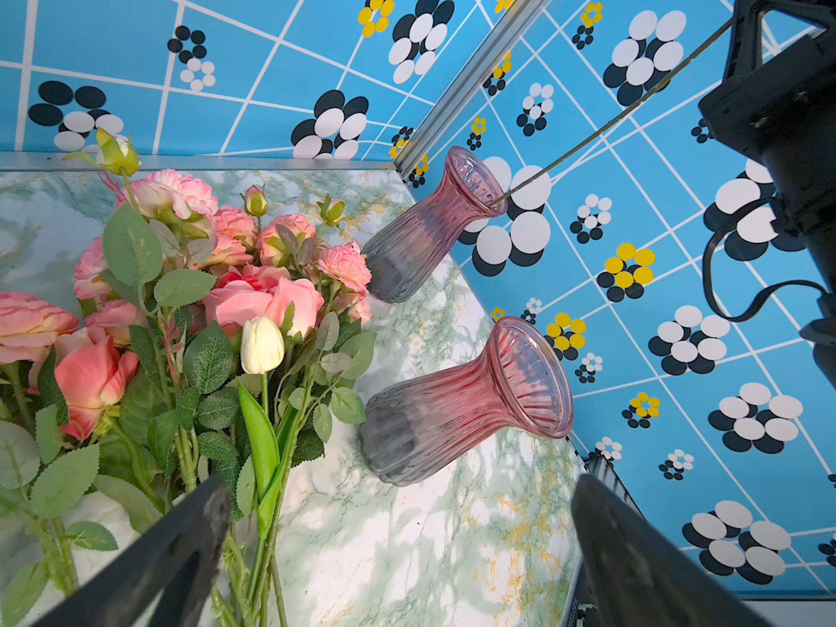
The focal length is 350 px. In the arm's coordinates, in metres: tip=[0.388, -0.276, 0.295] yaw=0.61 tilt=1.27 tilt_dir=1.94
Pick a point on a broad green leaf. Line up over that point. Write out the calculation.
Broad green leaf: pixel (61, 484)
Going straight down, the gripper lands at: (175, 576)
Gap right in the picture ≈ -0.089 m
Gap up in the picture ≈ 0.038 m
Picture right, in the arm's axes = (cos(yaw), sin(yaw)) = (cos(0.61), sin(0.61)) = (0.820, 0.573)
Picture up, in the arm's axes = (-sin(yaw), cos(yaw)) = (-0.573, 0.820)
Move = gap right * picture right + gap up * picture up = -0.089 * (0.820, 0.573) + 0.038 * (-0.573, 0.820) = (-0.095, -0.020) m
New position = tip + move = (0.388, -0.276) + (-0.095, -0.020) = (0.293, -0.296) m
Distance to move = sqrt((-0.095)^2 + (-0.020)^2) = 0.097 m
Lined up before moving (within 0.02 m)? 0.097 >= 0.02, so no
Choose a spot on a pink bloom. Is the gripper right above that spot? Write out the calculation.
Pink bloom: pixel (340, 262)
Going straight down, the gripper lands at: (175, 576)
Gap right in the picture ≈ 0.052 m
Gap up in the picture ≈ 0.256 m
Picture right, in the arm's axes = (cos(yaw), sin(yaw)) = (cos(0.61), sin(0.61)) = (0.820, 0.573)
Picture up, in the arm's axes = (-sin(yaw), cos(yaw)) = (-0.573, 0.820)
Move = gap right * picture right + gap up * picture up = 0.052 * (0.820, 0.573) + 0.256 * (-0.573, 0.820) = (-0.104, 0.240) m
New position = tip + move = (0.388, -0.276) + (-0.104, 0.240) = (0.284, -0.036) m
Distance to move = sqrt((-0.104)^2 + 0.240^2) = 0.262 m
Lined up (within 0.02 m)? 0.262 >= 0.02, so no
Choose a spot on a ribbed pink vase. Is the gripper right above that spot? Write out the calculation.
Ribbed pink vase: pixel (434, 414)
Going straight down, the gripper lands at: (175, 576)
Gap right in the picture ≈ 0.156 m
Gap up in the picture ≈ 0.112 m
Picture right, in the arm's axes = (cos(yaw), sin(yaw)) = (cos(0.61), sin(0.61)) = (0.820, 0.573)
Picture up, in the arm's axes = (-sin(yaw), cos(yaw)) = (-0.573, 0.820)
Move = gap right * picture right + gap up * picture up = 0.156 * (0.820, 0.573) + 0.112 * (-0.573, 0.820) = (0.064, 0.181) m
New position = tip + move = (0.388, -0.276) + (0.064, 0.181) = (0.452, -0.095) m
Distance to move = sqrt(0.064^2 + 0.181^2) = 0.192 m
Lined up (within 0.02 m)? 0.192 >= 0.02, so no
